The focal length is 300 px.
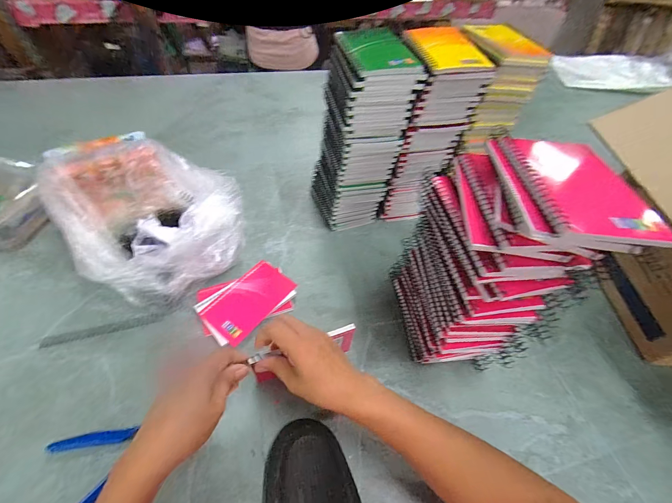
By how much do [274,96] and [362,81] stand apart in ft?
2.235

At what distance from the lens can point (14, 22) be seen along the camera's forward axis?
4.904ft

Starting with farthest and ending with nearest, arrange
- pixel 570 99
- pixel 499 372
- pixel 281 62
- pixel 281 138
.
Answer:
1. pixel 281 62
2. pixel 570 99
3. pixel 281 138
4. pixel 499 372

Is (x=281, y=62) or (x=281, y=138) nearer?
(x=281, y=138)

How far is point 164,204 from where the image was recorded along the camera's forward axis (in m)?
0.562

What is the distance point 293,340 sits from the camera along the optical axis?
0.304m

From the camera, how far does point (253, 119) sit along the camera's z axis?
2.732 ft

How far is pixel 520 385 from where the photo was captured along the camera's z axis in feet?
1.360

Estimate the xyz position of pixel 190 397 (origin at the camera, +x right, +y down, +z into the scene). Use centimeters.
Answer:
(-12.8, 12.9, 26.5)

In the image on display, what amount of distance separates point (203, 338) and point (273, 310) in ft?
0.334

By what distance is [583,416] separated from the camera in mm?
400

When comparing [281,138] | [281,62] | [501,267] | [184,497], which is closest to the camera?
[501,267]

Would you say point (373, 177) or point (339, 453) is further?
point (373, 177)

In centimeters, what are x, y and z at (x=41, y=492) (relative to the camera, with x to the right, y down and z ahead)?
(-31.9, 26.2, 32.7)

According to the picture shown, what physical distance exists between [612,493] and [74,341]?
709 millimetres

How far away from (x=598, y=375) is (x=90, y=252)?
74.5 centimetres

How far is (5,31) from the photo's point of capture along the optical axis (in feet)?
4.891

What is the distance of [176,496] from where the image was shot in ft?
1.064

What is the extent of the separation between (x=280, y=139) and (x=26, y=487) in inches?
29.37

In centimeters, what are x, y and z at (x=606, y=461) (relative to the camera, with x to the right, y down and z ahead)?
(33.4, 26.0, 37.2)

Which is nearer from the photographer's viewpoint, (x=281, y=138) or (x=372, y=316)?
(x=372, y=316)

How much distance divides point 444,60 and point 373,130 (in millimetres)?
124

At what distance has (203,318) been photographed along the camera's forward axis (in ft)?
1.438
